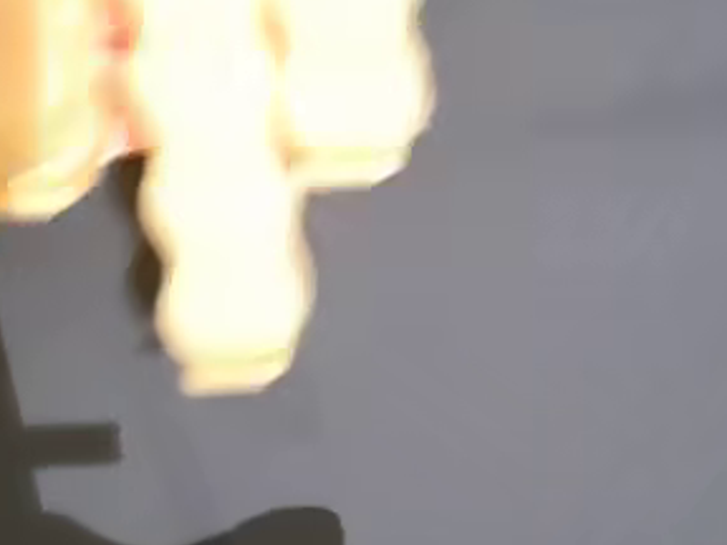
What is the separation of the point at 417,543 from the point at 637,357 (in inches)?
1.21

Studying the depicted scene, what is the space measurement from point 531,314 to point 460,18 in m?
0.031

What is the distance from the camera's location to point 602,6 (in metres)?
0.137

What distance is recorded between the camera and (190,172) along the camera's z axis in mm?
117

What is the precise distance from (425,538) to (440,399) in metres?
0.015

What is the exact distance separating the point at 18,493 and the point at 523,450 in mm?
55

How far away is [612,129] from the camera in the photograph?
13.9cm

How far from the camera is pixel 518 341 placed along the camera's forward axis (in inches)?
5.63

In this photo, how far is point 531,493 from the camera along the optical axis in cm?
14.5

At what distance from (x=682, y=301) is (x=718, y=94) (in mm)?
22

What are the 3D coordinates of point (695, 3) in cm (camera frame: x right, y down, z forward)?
(3.3, -2.8, 13.6)

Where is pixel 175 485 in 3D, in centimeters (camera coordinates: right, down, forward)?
(-2.0, 2.3, 14.7)

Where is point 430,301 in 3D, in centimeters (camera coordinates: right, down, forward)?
(0.7, 0.3, 14.2)

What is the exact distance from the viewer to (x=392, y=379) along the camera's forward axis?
0.144m

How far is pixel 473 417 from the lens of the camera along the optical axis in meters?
0.144

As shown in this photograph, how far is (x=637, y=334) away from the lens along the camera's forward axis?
0.467ft

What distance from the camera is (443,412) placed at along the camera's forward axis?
144 millimetres

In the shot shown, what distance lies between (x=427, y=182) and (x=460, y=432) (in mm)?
26
